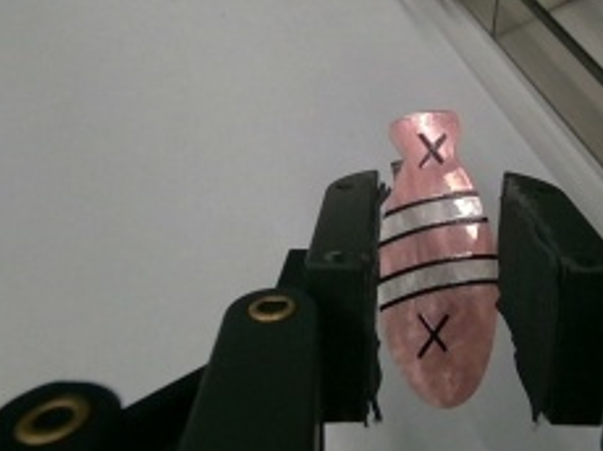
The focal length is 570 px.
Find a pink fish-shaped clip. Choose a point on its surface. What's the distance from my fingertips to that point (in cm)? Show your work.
Where the fingertips would meet: at (427, 208), depth ≈ 11.2 cm
Pink fish-shaped clip: at (439, 260), depth ≈ 9.1 cm
Forward = object depth - fingertip depth = 9.1 - 11.2 = -2.1 cm
Right of the fingertips ≈ 0.0 cm
Down from the fingertips ≈ 0.7 cm
Distance = √(forward² + right² + down²) = √((-2.1)² + 0.0² + 0.7²) = 2.2 cm
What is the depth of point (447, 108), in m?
0.178
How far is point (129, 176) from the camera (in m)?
0.174
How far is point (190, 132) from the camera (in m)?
0.180
